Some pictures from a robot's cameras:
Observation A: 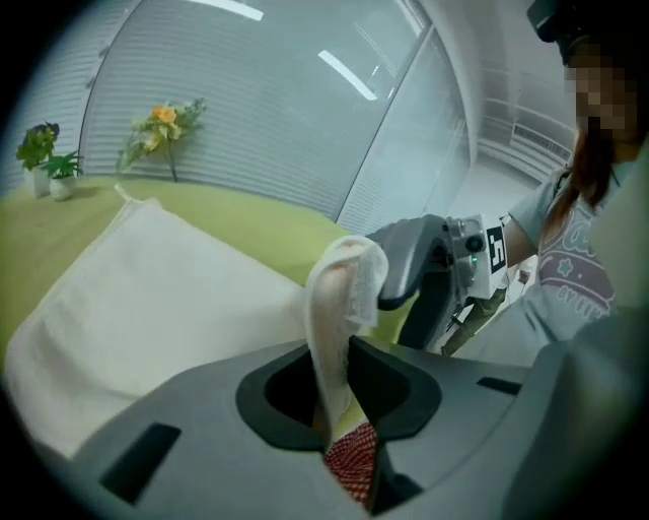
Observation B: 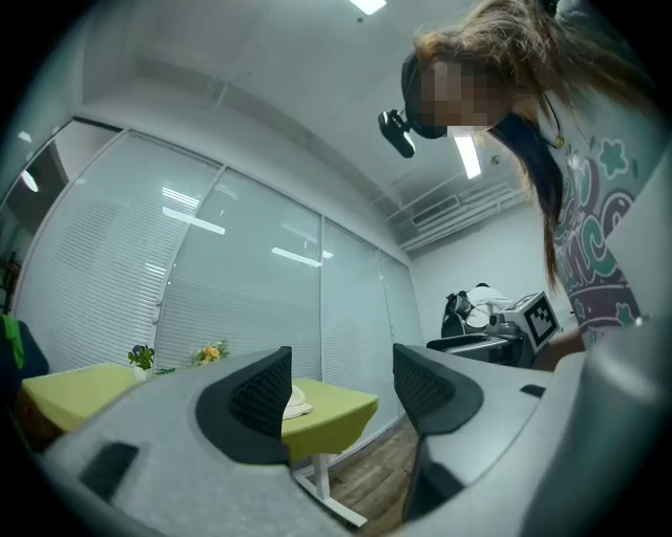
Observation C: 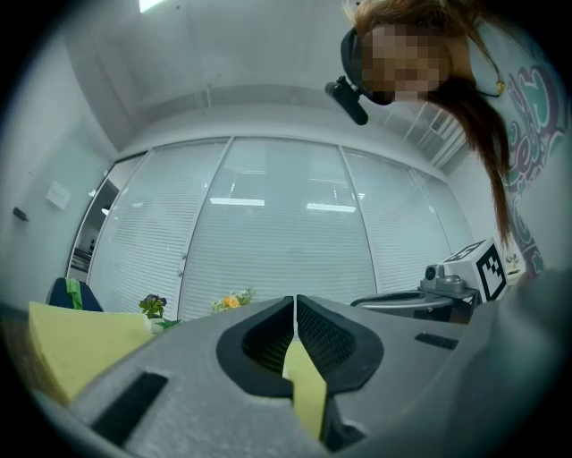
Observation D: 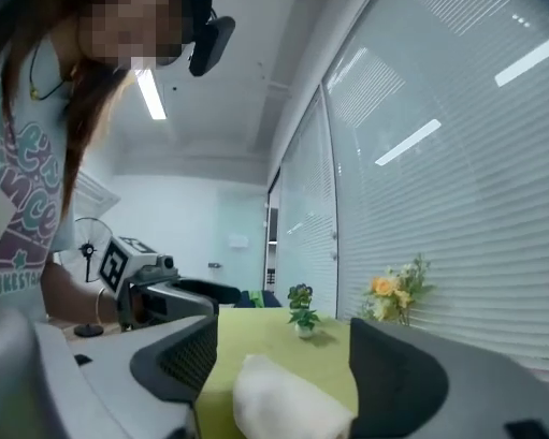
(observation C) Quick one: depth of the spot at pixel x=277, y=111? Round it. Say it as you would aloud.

One hundred fifty-two centimetres

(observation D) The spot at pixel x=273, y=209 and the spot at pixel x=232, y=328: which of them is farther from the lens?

The spot at pixel x=273, y=209

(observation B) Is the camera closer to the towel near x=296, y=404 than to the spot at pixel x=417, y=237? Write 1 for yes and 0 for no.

1

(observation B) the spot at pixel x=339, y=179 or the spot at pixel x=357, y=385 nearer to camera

The spot at pixel x=357, y=385

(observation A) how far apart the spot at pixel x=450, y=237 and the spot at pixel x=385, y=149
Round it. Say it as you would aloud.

Eighty-two centimetres

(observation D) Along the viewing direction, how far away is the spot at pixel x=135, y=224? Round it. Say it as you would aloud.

Two hundred twenty-three centimetres

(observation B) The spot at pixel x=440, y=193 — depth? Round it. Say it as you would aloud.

Two hundred fifty-three centimetres

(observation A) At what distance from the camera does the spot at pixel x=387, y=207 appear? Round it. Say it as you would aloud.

One hundred centimetres

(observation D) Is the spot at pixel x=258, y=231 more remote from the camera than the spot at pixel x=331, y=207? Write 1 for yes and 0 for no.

1

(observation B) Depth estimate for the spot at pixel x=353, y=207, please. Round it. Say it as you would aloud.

Two hundred thirty-one centimetres

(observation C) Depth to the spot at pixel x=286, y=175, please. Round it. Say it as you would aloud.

Ninety-six centimetres

